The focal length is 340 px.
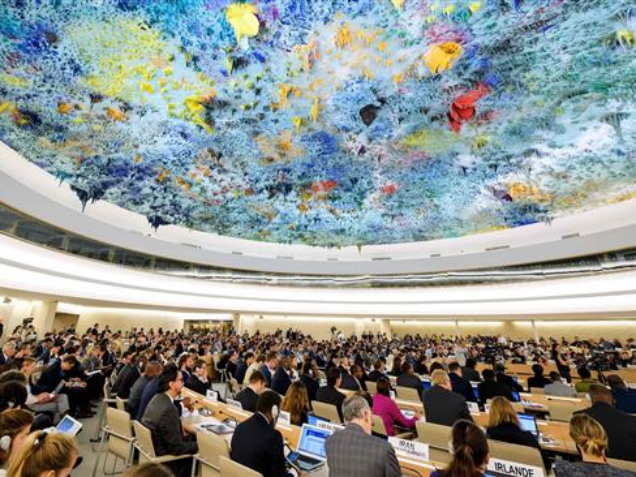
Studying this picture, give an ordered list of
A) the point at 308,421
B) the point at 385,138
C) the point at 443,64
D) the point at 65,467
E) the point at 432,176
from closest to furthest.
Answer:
the point at 65,467 < the point at 308,421 < the point at 443,64 < the point at 385,138 < the point at 432,176

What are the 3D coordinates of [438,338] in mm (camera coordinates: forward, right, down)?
(22463, 7472, 6358)

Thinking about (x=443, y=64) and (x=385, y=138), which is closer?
(x=443, y=64)

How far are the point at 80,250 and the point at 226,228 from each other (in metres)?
4.98

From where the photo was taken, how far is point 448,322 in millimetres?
22789

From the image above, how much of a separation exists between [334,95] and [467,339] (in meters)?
19.9

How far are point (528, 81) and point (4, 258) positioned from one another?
12.9 meters

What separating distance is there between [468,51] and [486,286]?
14.2m

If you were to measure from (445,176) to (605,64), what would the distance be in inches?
134

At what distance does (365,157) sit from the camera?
7.45m

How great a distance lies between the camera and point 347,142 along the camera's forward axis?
6938 millimetres

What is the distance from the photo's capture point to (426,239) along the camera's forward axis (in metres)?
13.6

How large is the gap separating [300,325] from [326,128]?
1894 centimetres

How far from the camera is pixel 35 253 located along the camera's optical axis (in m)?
9.44

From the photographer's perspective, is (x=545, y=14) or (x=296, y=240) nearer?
(x=545, y=14)

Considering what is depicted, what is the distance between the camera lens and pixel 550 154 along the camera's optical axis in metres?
7.71

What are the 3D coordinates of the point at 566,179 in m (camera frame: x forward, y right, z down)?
(8.78, 5.82, -1.41)

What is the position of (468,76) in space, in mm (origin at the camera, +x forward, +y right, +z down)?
(5426, 2239, -2468)

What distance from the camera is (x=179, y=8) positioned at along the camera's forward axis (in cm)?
415

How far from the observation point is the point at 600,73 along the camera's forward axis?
5.56 metres

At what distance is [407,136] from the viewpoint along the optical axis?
6.80m

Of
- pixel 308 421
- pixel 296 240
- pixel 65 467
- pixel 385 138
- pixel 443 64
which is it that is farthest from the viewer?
pixel 296 240
